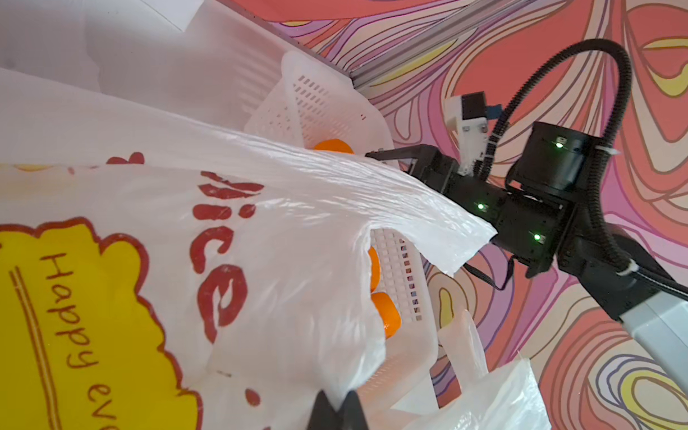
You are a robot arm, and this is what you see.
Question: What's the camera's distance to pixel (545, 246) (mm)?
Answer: 383 mm

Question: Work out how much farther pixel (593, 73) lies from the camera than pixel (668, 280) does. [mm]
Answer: 320 mm

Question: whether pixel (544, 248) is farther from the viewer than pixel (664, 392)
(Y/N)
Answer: N

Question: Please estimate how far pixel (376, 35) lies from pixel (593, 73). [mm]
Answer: 394 mm

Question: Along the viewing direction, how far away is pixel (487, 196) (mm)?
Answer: 408 mm

